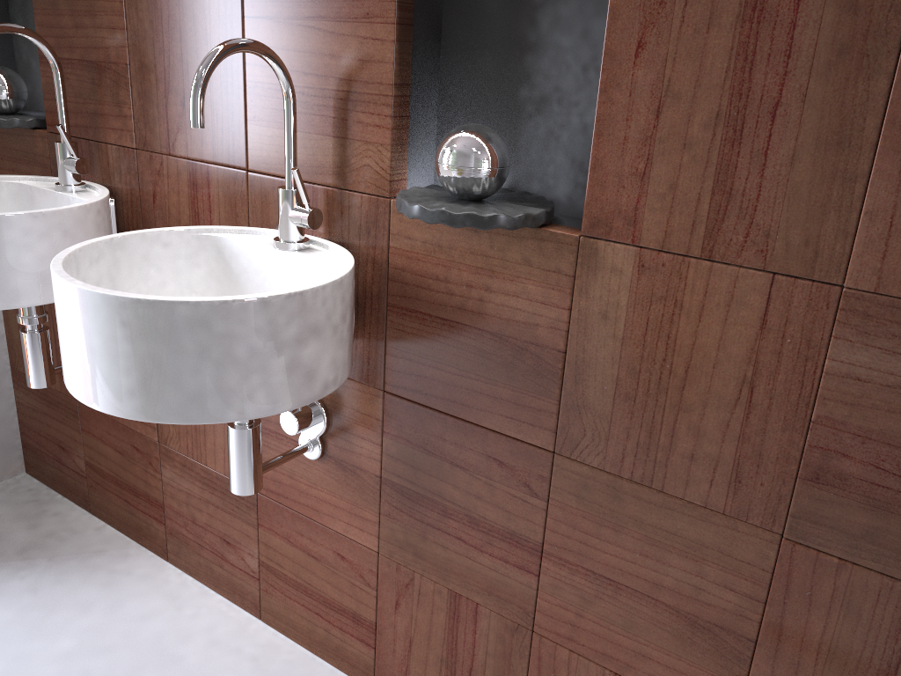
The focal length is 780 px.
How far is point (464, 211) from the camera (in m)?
1.083
